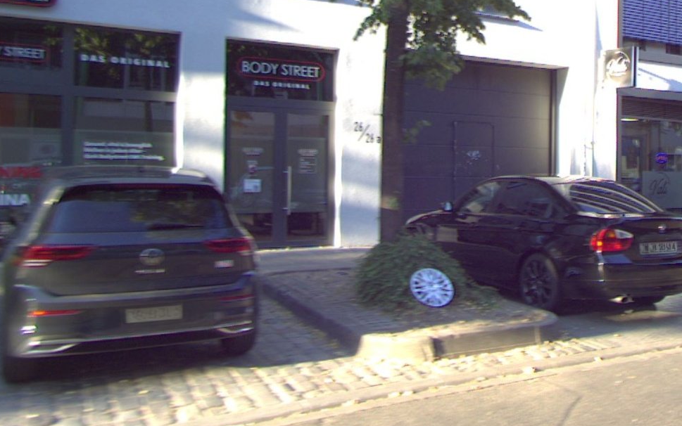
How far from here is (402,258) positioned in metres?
6.92

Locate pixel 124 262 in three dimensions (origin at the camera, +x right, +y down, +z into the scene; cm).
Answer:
(-142, 31, 503)

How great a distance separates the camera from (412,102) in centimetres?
1341

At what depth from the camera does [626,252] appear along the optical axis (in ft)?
21.3

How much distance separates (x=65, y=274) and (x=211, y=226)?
96 centimetres

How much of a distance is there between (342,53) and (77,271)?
26.7 ft

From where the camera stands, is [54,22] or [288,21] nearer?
[54,22]

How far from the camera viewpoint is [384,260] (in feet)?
23.0

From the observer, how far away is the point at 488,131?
46.3 ft

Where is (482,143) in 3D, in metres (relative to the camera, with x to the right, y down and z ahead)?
(2.92, -1.36, 14.07)

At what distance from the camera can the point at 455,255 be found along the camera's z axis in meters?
7.00

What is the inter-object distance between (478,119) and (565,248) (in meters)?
7.81

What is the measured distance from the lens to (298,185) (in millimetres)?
12415

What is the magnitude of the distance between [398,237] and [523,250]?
4.46ft

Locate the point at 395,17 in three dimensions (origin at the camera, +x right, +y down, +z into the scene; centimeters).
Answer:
(58, -197, 718)

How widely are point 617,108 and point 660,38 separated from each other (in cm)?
220

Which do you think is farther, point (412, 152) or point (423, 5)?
point (412, 152)

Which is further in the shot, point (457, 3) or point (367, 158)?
point (367, 158)

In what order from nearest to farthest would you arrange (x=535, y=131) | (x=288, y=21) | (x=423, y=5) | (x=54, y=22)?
(x=423, y=5), (x=54, y=22), (x=288, y=21), (x=535, y=131)

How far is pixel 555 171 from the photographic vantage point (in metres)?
14.5

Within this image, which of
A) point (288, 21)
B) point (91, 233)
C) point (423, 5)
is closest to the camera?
point (91, 233)

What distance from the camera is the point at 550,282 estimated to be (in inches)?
270

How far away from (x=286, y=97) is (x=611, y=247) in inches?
275
